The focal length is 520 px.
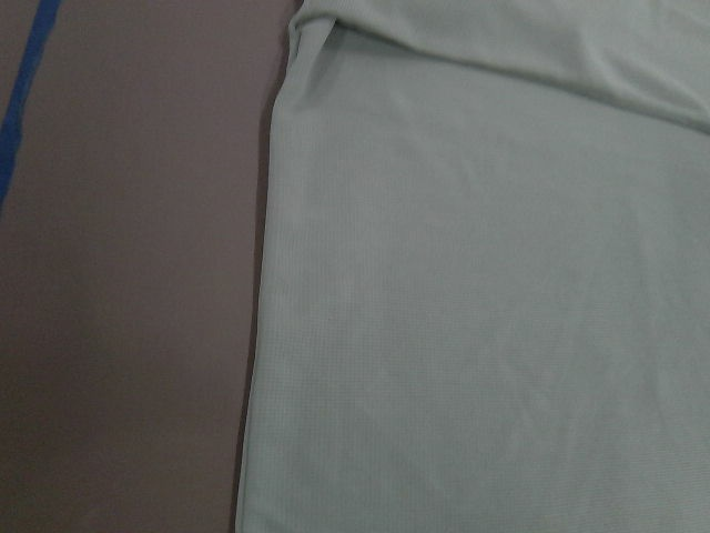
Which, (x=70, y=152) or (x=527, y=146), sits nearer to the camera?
(x=70, y=152)

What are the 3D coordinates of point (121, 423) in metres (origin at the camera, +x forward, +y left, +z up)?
(0.201, 0.091, -0.060)

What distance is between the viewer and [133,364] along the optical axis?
0.675 ft

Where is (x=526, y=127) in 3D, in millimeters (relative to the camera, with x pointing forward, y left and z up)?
(299, -99, 82)

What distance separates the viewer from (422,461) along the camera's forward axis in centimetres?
23.3

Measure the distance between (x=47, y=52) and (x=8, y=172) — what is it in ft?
0.188

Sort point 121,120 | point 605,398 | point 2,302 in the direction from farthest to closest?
point 605,398 > point 121,120 > point 2,302

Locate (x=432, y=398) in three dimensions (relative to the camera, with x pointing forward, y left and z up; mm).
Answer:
(242, -36, -60)

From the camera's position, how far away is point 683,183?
0.330 m

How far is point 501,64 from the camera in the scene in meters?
0.303

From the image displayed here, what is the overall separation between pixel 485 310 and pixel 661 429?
0.122 m

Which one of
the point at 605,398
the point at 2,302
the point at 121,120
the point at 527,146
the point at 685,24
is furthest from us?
the point at 685,24

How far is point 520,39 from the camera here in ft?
1.023

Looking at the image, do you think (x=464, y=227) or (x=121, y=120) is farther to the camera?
(x=464, y=227)

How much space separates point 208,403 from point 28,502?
2.75 inches

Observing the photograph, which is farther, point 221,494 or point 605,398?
point 605,398

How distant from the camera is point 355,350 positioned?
0.768 feet

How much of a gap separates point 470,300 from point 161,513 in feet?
0.544

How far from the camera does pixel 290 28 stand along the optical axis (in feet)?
0.861

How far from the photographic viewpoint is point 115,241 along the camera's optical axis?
21.4 centimetres

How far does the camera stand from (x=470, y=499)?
0.237 m

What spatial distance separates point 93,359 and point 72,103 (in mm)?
109

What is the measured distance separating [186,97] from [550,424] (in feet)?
0.775
